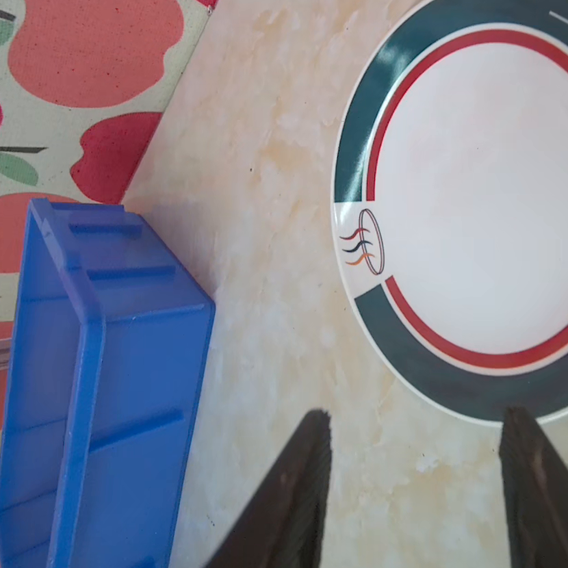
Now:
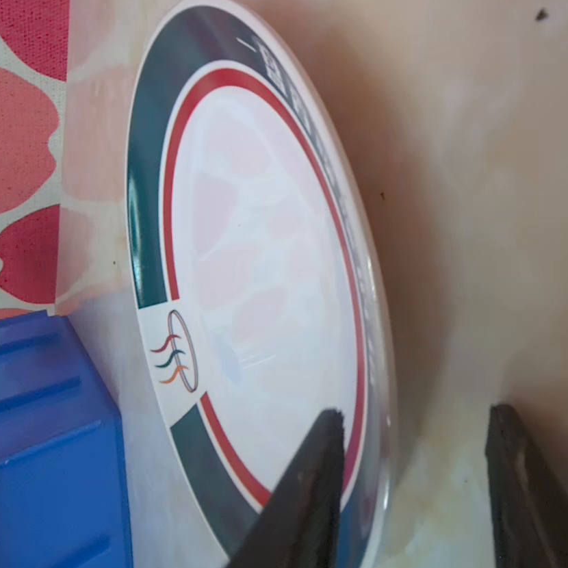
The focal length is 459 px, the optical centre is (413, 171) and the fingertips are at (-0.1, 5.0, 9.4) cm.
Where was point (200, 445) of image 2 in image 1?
[384, 315]
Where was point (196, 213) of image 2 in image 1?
[416, 134]
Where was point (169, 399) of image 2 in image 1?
[354, 277]
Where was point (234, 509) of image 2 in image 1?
[419, 364]
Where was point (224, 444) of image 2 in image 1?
[411, 317]
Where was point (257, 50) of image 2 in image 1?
out of view
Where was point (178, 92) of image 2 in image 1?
[444, 39]
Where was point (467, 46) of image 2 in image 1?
out of view
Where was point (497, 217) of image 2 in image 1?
out of view
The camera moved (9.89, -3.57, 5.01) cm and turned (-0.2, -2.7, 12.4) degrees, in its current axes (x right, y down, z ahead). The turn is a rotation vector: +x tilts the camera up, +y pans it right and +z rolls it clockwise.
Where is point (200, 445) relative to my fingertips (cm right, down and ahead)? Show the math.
Match in image 1: (384, 315)
Lens distortion: small
Corrected for the turn = (384, 315) rotated by (0.2, 2.7, -12.4) degrees = (437, 314)
Disparity in x = 437 - 200 = 237 px
Pixels from centre = 437 - 413 = 24 px
Depth = (focal length · move right - pixels from centre · move ahead) / disparity = (459 · 9.89 - 24 · 5.01) / 237 = (4539.51 - 120.24) / 237 = 4419.27 / 237 = 18.6 cm
Right of the camera ≈ -8.7 cm
Down from the camera ≈ 10.4 cm
From the fingertips = (right, down, depth) - fingertips = (-8.7, 10.4, 18.6) - (-0.1, 5.0, 9.4) = (-8.6, 5.4, 9.2) cm
Is that point where the fingertips would close? no
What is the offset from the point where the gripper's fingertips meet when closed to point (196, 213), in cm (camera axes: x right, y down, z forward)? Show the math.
Match in image 1: (416, 134)
Lens distortion: small
Corrected for the turn = (416, 134) rotated by (0.2, 2.7, -12.4) degrees = (429, 130)
Disparity in x = 429 - 196 = 233 px
Pixels from centre = 429 - 413 = 16 px
Depth = (focal length · move right - pixels from centre · move ahead) / disparity = (459 · 9.89 - 16 · 5.01) / 233 = (4539.51 - 80.16) / 233 = 4459.35 / 233 = 19.1 cm
Right of the camera = (x - centre x) · depth / focal length = (196 - 413) · 19.1 / 459 = -9.0 cm
Down from the camera = (y - centre y) · depth / focal length = (213 - 171) · 19.1 / 459 = 1.7 cm
From the fingertips = (right, down, depth) - fingertips = (-9.0, 1.7, 19.1) - (-0.1, 5.0, 9.4) = (-8.9, -3.3, 9.7) cm
Is that point where the fingertips would close? no
